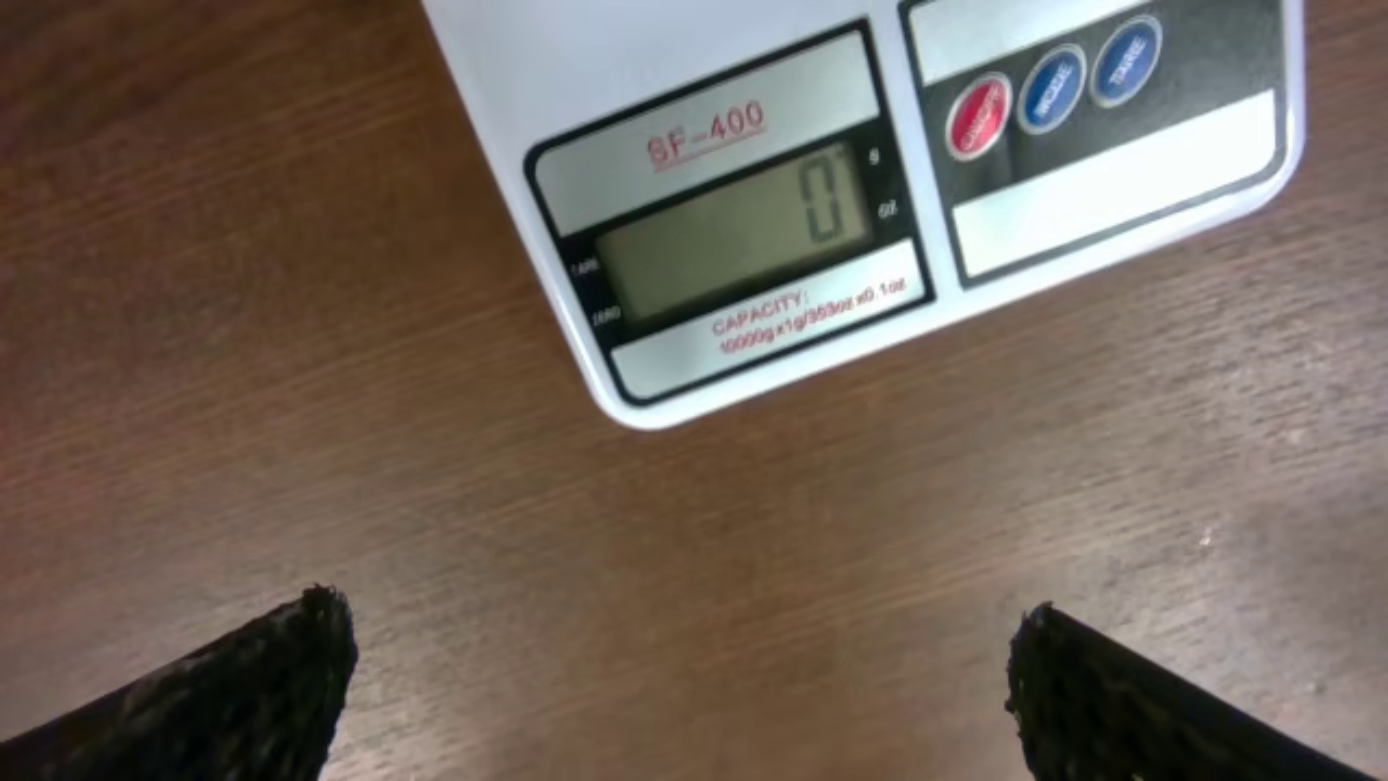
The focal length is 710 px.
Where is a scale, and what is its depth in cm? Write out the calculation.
Position in the image: (812, 174)
Endpoints: (512, 214), (1245, 214)
Size in pixels = 1245 - 512 = 733 px
Actual size ≈ 14.9 cm
Depth = focal length * actual size / size in pixels = 710 * 14.9 / 733 = 14.4 cm
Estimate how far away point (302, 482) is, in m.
0.167
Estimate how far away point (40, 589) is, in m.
0.172
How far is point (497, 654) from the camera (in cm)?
17.9
